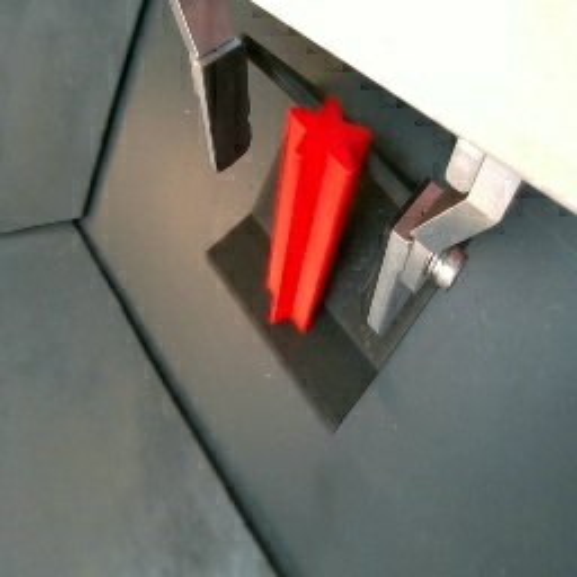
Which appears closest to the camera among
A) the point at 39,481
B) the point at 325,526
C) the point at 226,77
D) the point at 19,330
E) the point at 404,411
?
the point at 226,77

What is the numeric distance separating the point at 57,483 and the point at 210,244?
0.639 ft

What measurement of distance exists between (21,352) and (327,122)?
13.05 inches

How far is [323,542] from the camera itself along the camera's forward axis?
0.253m

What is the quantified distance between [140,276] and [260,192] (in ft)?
0.499

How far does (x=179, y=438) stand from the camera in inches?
11.79

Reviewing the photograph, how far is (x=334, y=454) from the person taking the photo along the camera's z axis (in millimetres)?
242

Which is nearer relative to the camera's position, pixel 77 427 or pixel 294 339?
pixel 294 339

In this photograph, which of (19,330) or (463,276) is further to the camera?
(19,330)

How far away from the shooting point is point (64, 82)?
12.19 inches

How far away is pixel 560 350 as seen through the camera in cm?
17.2

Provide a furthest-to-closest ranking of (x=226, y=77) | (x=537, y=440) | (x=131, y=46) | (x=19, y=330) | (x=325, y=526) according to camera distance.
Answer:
(x=19, y=330) > (x=131, y=46) > (x=325, y=526) > (x=537, y=440) > (x=226, y=77)

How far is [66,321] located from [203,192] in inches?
6.88

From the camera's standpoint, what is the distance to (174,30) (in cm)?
28.2

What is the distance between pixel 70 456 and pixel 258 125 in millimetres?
255

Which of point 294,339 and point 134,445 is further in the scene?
point 134,445

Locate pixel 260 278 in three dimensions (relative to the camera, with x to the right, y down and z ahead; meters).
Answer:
(-0.014, -0.005, 0.232)

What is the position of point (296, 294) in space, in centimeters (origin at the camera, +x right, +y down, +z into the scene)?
(0.8, 0.2, 20.3)

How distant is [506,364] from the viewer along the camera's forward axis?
18.4 cm

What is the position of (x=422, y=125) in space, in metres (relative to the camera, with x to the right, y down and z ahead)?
(0.079, -0.069, 0.196)

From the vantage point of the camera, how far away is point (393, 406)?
0.715 feet

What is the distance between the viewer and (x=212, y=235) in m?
0.281
